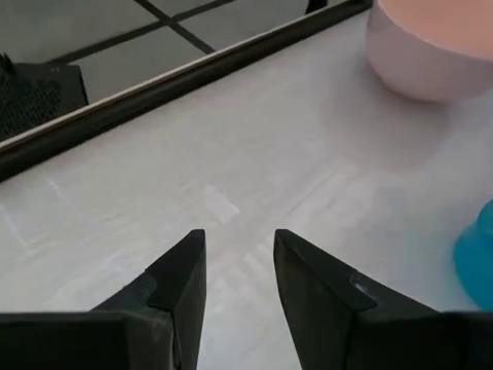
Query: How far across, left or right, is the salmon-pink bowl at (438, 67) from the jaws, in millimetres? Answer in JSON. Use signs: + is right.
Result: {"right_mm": 243}
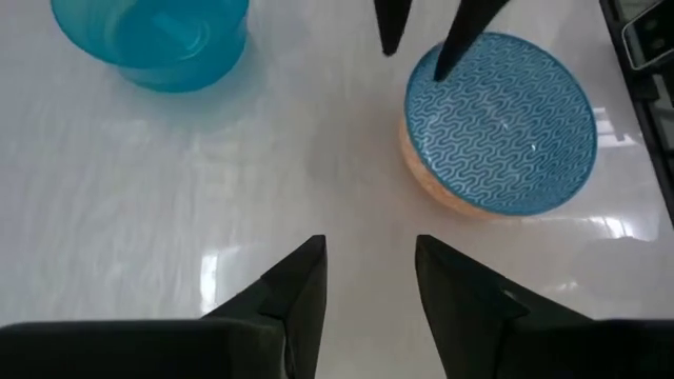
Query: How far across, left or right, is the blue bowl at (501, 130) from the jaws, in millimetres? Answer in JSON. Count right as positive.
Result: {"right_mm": 102}
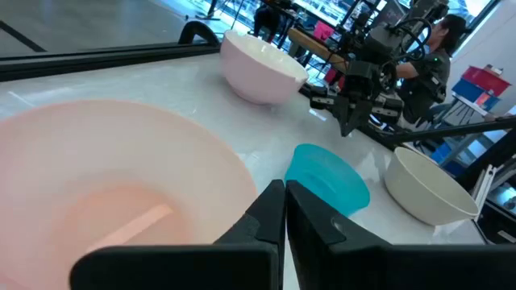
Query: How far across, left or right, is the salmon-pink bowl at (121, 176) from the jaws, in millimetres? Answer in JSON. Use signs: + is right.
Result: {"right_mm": -148}
